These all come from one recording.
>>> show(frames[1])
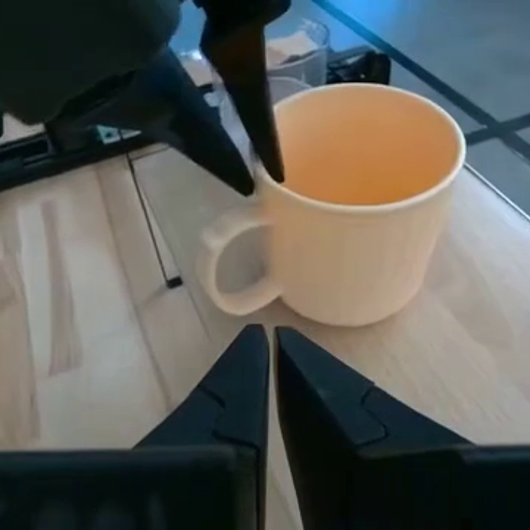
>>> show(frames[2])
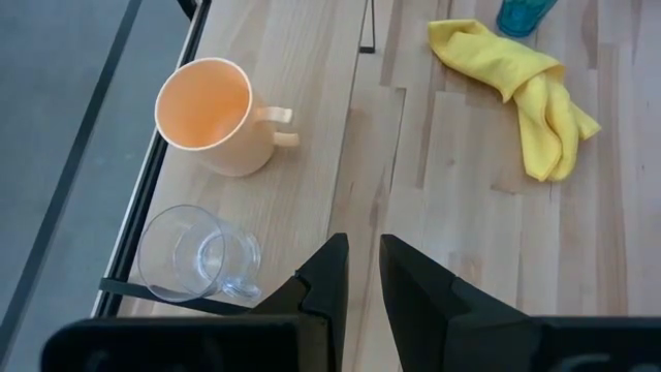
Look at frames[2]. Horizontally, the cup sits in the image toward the left.
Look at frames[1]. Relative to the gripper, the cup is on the right.
